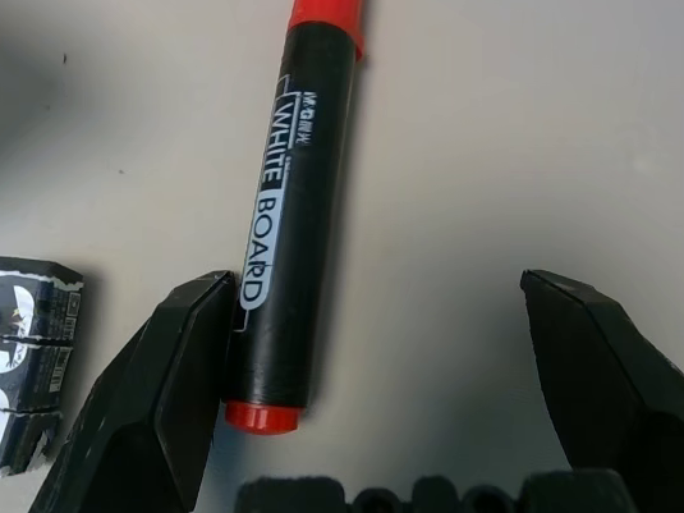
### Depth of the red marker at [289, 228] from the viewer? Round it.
0.11m

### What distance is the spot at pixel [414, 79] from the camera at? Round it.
0.13m

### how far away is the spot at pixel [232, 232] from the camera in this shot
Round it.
0.12m

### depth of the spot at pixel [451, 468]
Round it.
0.11m

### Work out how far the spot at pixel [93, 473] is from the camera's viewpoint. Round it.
0.06m

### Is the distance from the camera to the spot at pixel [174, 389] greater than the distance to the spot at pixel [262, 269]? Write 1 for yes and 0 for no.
0

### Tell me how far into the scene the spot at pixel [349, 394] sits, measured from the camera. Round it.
0.11m

